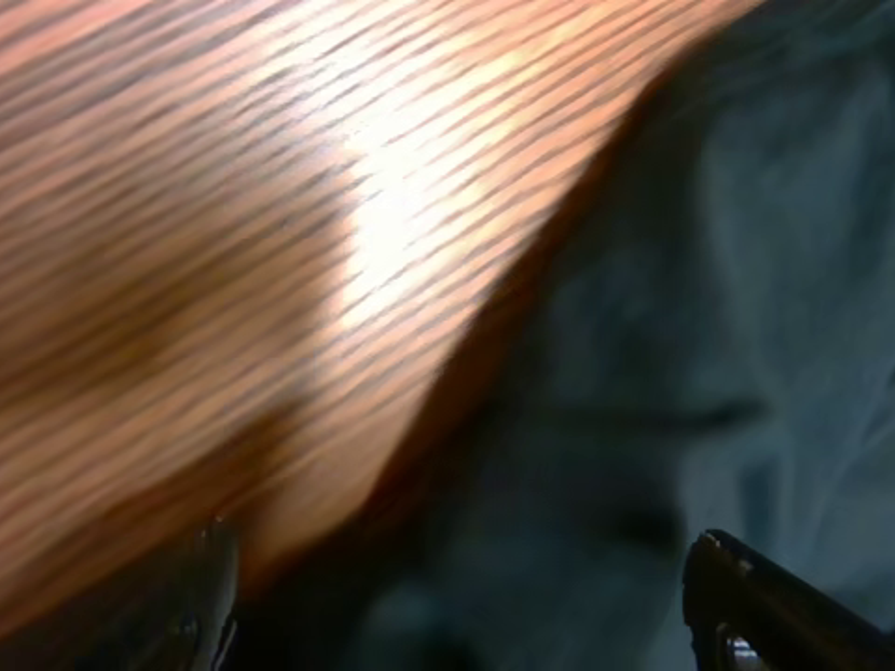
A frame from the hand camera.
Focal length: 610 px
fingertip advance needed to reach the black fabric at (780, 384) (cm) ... 6
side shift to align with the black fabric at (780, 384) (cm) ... 8 right
